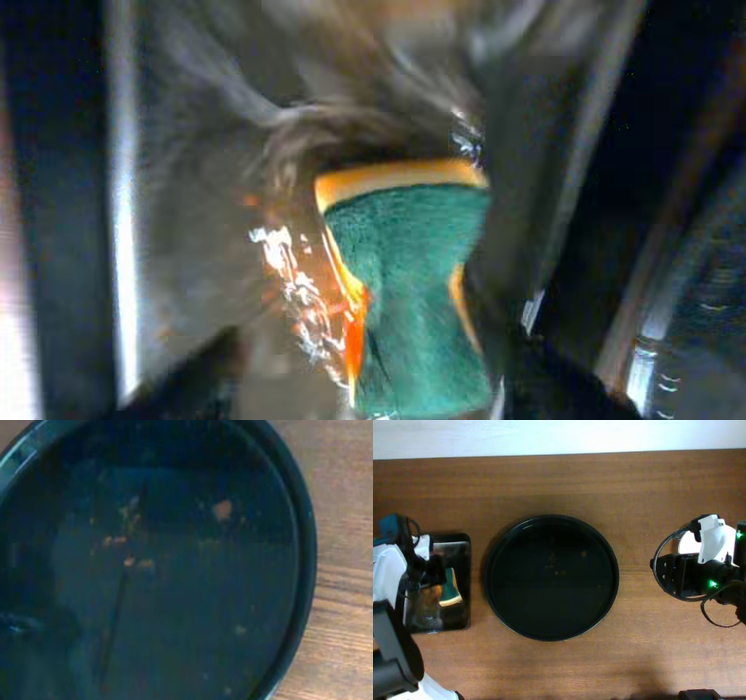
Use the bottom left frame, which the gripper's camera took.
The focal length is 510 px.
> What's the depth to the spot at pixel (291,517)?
398 mm.
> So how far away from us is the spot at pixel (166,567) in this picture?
436 mm.
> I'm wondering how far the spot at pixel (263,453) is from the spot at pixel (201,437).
64 mm.
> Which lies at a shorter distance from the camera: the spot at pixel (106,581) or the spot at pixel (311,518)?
The spot at pixel (311,518).
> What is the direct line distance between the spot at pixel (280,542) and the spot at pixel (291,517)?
22 mm.
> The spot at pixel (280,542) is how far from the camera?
398 mm.
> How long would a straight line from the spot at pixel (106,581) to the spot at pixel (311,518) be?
192 mm.
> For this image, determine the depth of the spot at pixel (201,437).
456 mm.
